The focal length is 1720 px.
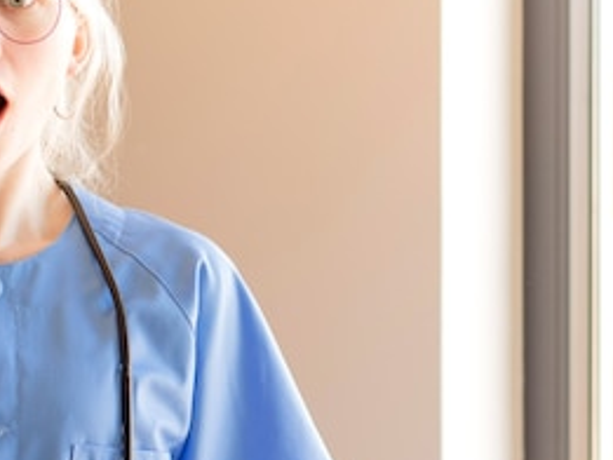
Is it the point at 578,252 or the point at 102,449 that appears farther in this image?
the point at 578,252

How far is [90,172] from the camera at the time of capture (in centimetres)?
156

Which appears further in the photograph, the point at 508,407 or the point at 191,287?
the point at 508,407

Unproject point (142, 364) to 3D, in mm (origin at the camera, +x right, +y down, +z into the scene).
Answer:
(-130, 107, 1358)

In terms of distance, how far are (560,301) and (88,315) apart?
61 centimetres

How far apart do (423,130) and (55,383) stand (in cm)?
58

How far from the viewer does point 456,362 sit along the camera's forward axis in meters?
1.75

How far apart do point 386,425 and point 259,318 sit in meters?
0.39

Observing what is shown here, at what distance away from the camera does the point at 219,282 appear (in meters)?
1.42

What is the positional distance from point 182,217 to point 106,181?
6.3 inches

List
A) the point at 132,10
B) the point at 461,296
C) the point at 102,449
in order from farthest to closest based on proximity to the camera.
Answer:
the point at 132,10, the point at 461,296, the point at 102,449

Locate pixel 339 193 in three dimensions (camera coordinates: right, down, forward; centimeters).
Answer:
(4, -4, 185)

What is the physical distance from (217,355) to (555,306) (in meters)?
0.51

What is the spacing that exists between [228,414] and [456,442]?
0.40m

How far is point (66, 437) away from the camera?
1.31 meters

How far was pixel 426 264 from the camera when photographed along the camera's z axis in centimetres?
175

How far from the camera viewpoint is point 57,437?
131 centimetres

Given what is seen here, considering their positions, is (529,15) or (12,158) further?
(529,15)

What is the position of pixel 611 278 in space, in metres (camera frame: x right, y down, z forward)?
(0.31, 0.05, 1.79)

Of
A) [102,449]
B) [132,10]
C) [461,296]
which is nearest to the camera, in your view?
[102,449]

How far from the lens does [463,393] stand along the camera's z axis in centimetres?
176

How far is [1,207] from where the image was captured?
4.50 ft

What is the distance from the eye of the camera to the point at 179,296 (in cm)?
139
